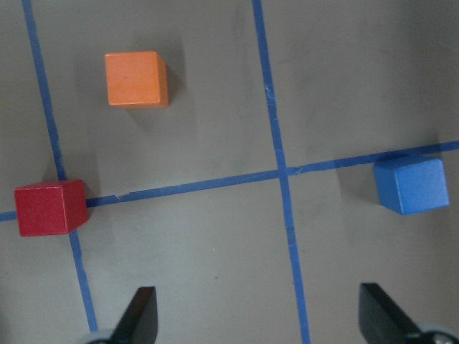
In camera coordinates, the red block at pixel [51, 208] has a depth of 328 mm.
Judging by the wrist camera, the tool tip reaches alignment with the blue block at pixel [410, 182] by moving up.
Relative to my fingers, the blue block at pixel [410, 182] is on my right.
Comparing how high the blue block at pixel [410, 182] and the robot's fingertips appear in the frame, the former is higher.
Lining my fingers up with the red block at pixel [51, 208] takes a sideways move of 188 mm left.
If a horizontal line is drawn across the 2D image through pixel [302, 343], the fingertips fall above it.
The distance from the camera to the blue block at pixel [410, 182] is 330 mm.
